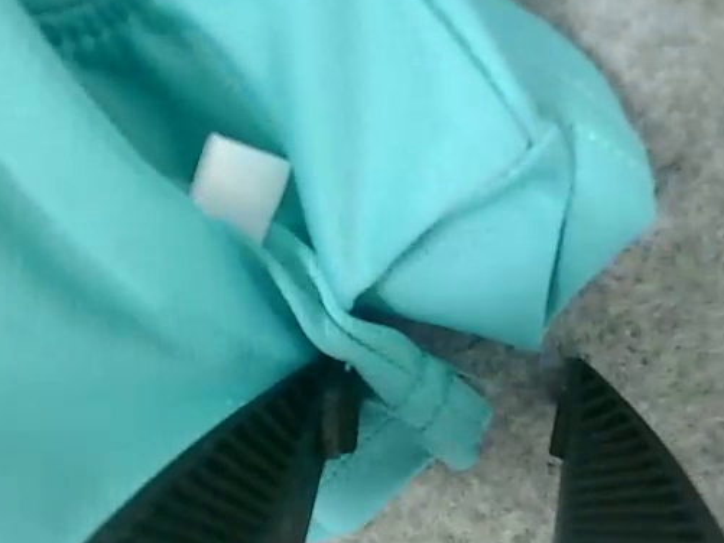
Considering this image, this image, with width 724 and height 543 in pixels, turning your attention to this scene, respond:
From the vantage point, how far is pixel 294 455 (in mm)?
102

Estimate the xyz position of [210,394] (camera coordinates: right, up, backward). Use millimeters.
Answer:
(-27, -22, -120)

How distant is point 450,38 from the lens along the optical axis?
3.52 inches

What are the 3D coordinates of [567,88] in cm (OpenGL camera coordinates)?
(3.0, 2.7, -9.3)

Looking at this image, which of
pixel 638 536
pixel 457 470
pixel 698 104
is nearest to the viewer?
pixel 638 536

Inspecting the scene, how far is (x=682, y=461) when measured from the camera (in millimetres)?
125

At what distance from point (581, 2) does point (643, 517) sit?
73mm

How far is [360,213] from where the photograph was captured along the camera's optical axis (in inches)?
3.97

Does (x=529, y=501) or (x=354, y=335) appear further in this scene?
(x=529, y=501)

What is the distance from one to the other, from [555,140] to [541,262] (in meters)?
0.020

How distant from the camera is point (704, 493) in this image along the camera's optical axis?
0.419 feet

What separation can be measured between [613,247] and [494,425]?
0.043 m

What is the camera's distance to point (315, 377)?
117 millimetres

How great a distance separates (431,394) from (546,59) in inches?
2.27

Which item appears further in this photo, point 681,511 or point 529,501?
point 529,501

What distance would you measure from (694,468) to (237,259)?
0.097 m

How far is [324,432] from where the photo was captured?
0.367ft

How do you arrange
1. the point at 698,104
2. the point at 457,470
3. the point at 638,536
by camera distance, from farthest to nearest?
the point at 457,470, the point at 698,104, the point at 638,536

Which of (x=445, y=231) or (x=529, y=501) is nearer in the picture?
(x=445, y=231)

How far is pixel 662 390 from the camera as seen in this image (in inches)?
4.70

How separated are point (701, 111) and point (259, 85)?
2.72 inches

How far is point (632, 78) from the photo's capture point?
99 millimetres

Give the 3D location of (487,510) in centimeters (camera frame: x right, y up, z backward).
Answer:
(2.6, -4.9, -13.1)
